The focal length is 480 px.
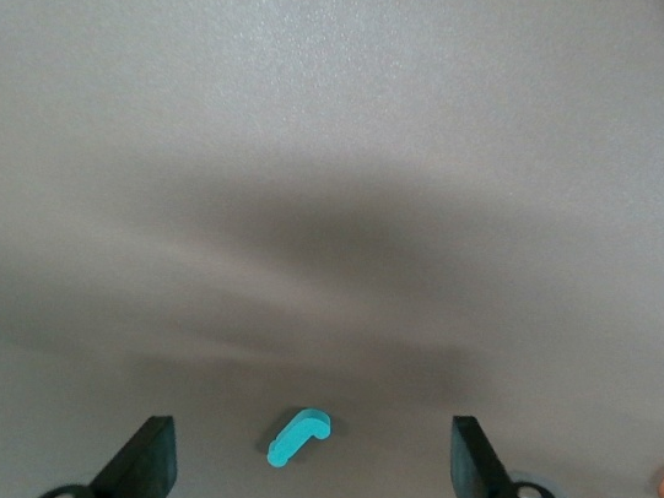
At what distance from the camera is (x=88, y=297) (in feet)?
0.671

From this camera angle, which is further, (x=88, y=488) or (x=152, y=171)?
(x=152, y=171)

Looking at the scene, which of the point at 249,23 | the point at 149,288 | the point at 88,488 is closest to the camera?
the point at 88,488

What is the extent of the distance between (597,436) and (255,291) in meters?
0.174

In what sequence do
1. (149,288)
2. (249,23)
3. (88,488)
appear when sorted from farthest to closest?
(149,288)
(249,23)
(88,488)

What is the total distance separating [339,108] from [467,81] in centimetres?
5.0

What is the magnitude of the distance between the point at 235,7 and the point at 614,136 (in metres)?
0.156

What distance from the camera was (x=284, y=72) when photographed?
0.181 meters

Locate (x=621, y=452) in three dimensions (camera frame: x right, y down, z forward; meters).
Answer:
(0.139, 0.098, 0.223)

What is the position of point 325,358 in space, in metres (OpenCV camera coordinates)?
(-0.003, 0.049, 0.212)

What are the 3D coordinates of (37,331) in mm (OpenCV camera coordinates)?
(-128, 36, 208)

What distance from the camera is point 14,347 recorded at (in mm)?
211

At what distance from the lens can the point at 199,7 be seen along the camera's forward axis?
176 mm

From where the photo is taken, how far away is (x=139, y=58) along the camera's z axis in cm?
18.0

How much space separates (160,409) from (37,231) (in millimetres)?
94

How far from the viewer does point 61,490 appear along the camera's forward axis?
0.107 metres

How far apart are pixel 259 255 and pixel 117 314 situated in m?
0.068

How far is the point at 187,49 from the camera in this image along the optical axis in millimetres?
179

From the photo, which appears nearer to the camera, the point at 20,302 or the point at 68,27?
the point at 68,27

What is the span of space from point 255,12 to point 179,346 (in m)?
0.140

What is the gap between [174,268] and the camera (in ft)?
0.659

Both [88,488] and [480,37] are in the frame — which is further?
[480,37]

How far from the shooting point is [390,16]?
0.176 metres
